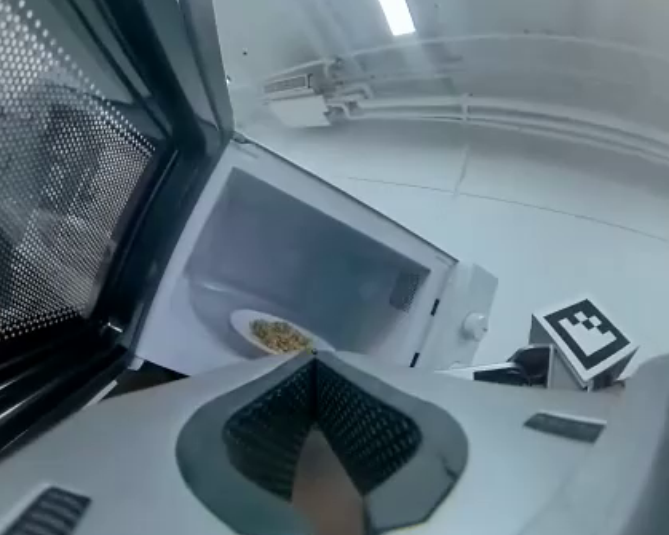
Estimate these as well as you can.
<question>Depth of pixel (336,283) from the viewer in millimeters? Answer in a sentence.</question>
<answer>That's 485 mm.</answer>
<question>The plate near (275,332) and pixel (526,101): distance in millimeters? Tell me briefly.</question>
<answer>Close to 2590 mm.</answer>
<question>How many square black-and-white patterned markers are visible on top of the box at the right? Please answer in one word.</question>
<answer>One</answer>
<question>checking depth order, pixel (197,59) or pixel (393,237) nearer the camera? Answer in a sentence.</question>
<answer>Pixel (197,59) is closer.</answer>
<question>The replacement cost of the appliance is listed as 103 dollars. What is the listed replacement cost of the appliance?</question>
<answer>It is 103 dollars.</answer>
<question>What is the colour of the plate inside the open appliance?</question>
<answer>The plate is white.</answer>
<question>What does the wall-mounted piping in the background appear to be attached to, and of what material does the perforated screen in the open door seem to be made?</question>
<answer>The piping appears to be attached to the wall, and the perforated screen seems to be made of metal.</answer>
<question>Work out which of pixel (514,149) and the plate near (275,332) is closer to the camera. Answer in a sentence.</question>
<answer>The plate near (275,332) is the nearer one.</answer>
